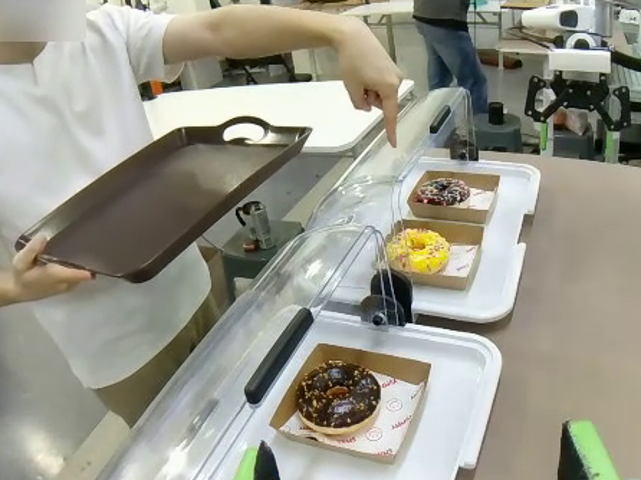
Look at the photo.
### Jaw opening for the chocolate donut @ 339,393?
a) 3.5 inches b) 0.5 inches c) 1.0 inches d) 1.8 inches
a

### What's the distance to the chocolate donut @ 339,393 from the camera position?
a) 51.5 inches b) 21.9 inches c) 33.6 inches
b

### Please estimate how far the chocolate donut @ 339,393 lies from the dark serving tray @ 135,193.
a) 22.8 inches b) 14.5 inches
b

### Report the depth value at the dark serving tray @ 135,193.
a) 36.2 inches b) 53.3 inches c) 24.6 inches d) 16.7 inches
c

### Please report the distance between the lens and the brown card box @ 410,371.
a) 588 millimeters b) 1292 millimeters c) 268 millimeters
a

